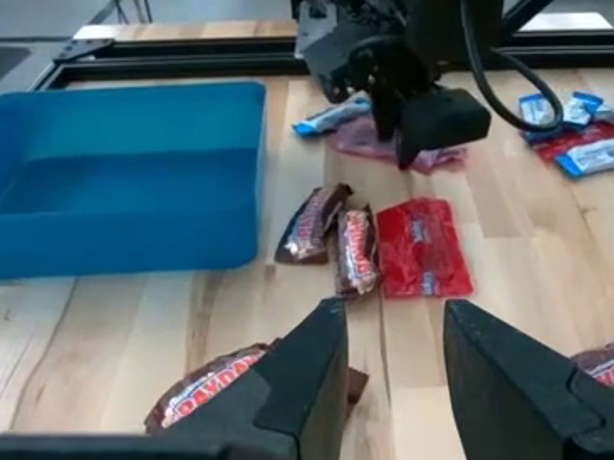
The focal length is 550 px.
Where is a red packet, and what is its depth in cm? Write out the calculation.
Pixel: (421, 261)
Edges: (379, 252), (461, 245)
Size in the image = sqrt((461 - 379)^2 + (252 - 245)^2) = 82 px
Real size ≈ 6.5 cm
Depth = focal length * real size / size in the image = 550 * 6.5 / 82 = 43.6 cm
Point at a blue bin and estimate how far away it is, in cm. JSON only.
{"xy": [91, 180], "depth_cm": 50.7}
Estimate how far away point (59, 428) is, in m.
0.321
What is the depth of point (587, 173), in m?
0.496
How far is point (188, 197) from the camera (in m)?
0.488
